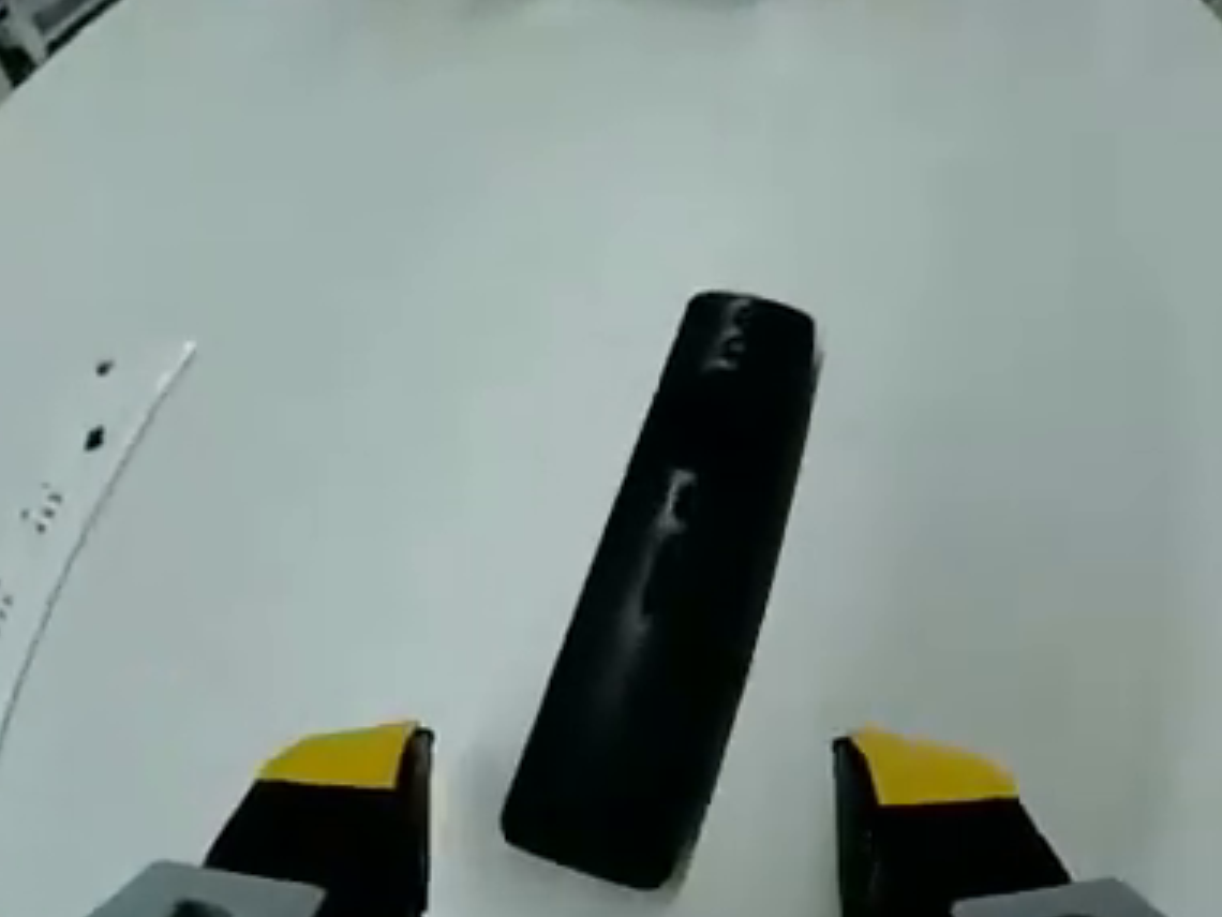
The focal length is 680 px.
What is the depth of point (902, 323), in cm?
19.9
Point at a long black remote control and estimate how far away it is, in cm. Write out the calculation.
Position in the image: (673, 583)
Opposite edges: (595, 558), (765, 618)
Apparent size = √((765 − 595)² + (618 − 558)²) = 180 px
Physical size ≈ 4.1 cm
Depth = focal length × physical size ÷ apparent size = 680 × 4.1 ÷ 180 = 15.5 cm
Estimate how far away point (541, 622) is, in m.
0.155
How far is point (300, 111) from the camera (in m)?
0.285
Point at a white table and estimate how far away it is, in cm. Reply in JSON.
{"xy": [1091, 310], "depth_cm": 20.0}
